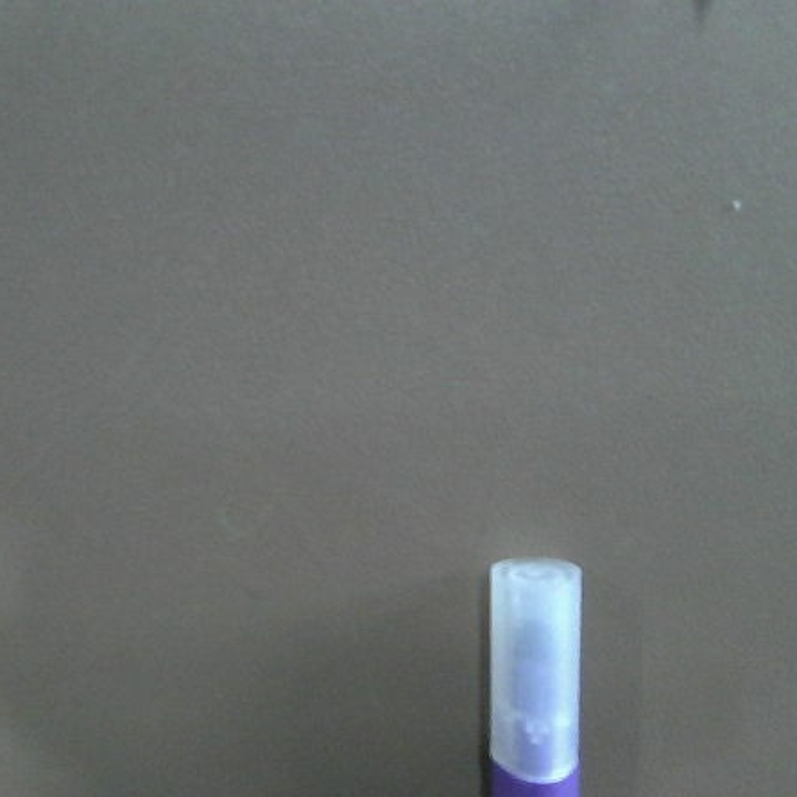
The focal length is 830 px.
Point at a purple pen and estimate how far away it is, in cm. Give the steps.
Pixel: (536, 591)
Edges: (491, 708), (577, 709)
Size in the image = sqrt((577 - 491)^2 + (709 - 708)^2) = 86 px
Real size ≈ 1.5 cm
Depth = focal length * real size / size in the image = 830 * 1.5 / 86 = 14.5 cm
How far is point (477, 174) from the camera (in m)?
0.142
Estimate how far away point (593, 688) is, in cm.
15.4
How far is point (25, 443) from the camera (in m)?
0.151
